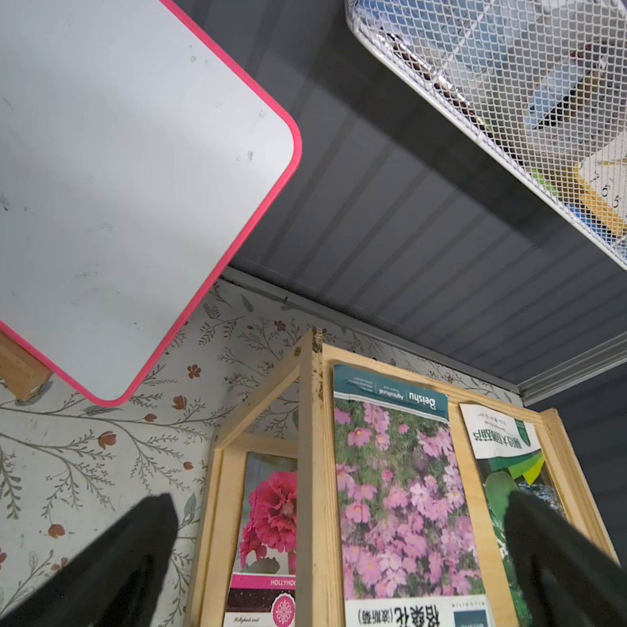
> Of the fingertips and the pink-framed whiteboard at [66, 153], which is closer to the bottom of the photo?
the fingertips
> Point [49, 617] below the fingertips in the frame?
yes
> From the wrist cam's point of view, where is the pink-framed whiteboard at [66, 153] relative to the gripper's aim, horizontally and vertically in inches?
left: 7.9 inches, up: 2.7 inches
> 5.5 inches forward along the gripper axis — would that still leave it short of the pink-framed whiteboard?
yes
